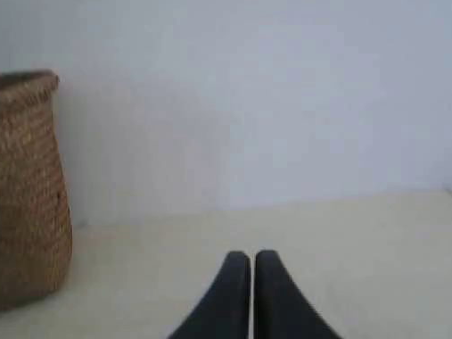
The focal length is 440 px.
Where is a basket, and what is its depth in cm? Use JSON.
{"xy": [18, 192], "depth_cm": 48.5}
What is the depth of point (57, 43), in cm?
59.7
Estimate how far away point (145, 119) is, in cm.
64.6
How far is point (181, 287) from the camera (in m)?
0.543
